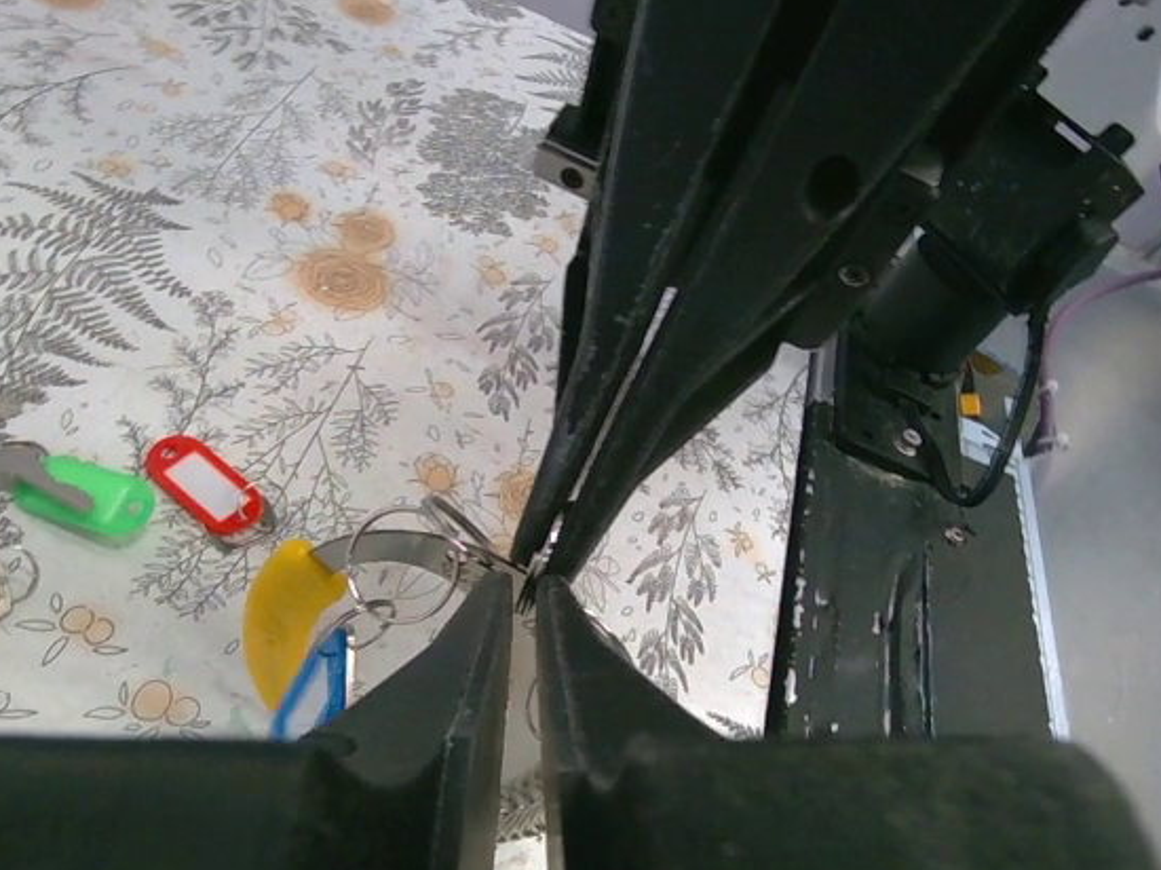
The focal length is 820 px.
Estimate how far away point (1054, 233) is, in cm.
35.5
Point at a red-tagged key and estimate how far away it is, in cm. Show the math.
Pixel: (184, 467)
Edges: (184, 508), (225, 462)
Size in the image = √((225 − 184)² + (508 − 462)²) = 62 px
True size ≈ 2.2 cm
Depth = focal length × true size / size in the image = 820 × 2.2 / 62 = 29.1 cm
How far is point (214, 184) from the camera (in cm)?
39.5
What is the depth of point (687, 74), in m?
0.120
